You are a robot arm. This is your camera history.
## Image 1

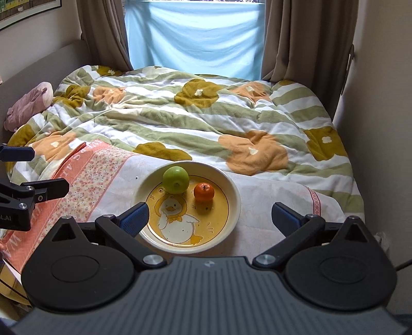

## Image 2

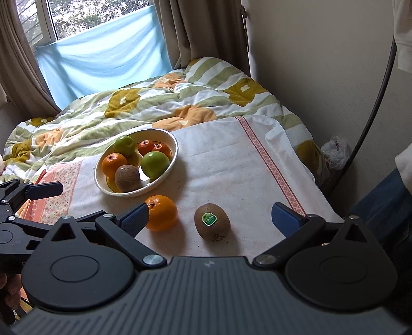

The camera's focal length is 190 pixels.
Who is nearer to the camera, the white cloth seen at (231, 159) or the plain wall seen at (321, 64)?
the white cloth
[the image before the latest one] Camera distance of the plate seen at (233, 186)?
0.36 meters
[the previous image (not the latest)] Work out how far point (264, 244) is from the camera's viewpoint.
0.31 meters
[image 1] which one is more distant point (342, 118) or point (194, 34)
point (194, 34)
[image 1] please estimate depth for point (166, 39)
1.35 meters
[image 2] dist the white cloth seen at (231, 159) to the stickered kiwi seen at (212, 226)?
0.17 meters
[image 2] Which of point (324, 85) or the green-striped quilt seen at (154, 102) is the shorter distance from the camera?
point (324, 85)
